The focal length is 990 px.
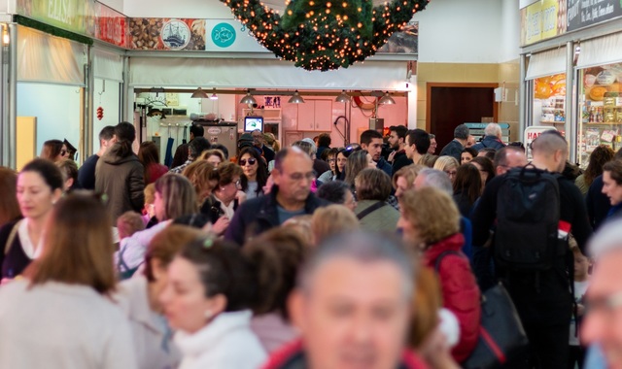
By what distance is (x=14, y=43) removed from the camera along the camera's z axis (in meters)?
11.2

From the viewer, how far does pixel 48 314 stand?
3168 millimetres

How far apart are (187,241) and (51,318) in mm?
593

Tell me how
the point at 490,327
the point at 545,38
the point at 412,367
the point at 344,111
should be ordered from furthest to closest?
the point at 344,111
the point at 545,38
the point at 490,327
the point at 412,367

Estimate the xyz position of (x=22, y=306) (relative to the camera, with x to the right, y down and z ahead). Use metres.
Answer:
(-0.93, 0.39, 3.20)

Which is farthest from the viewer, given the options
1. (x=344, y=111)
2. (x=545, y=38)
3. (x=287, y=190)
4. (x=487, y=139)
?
(x=344, y=111)

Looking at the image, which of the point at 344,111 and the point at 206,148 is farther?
the point at 344,111

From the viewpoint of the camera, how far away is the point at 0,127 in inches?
437

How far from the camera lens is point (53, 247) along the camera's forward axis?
3242 millimetres

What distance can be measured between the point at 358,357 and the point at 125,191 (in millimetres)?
7139

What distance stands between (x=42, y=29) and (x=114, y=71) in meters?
4.91

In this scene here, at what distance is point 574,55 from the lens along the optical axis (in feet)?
47.4

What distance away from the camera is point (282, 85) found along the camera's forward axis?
18281mm

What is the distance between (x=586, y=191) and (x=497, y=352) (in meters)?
5.47

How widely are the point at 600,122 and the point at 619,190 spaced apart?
6726 mm

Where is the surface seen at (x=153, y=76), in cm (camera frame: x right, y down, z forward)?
(-289, -198, 1817)

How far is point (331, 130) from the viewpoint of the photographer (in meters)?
25.1

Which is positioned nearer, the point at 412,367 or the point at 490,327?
the point at 412,367

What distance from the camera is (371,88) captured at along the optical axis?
18.4 meters

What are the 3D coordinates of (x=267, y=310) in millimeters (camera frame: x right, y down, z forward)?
(-130, 377, 2975)

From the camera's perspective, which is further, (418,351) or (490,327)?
(490,327)

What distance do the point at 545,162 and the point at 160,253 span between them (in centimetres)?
344

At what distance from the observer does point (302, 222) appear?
4438 mm
